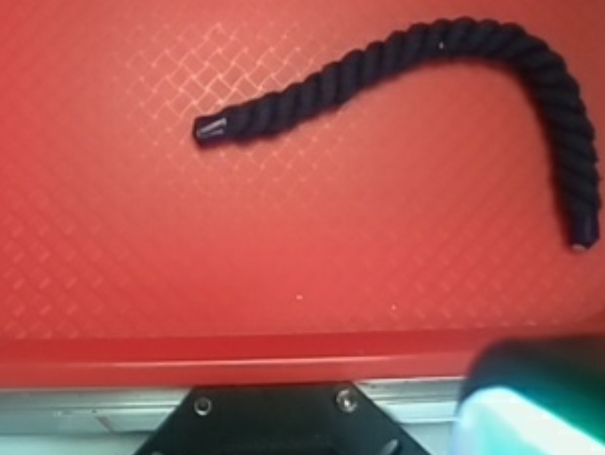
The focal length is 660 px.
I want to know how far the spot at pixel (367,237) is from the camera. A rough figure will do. around 0.31 m
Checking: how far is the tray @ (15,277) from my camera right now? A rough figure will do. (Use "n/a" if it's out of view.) around 0.29 m
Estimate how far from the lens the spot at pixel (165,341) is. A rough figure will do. around 0.29 m
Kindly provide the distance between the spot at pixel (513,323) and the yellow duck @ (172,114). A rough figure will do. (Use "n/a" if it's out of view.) n/a
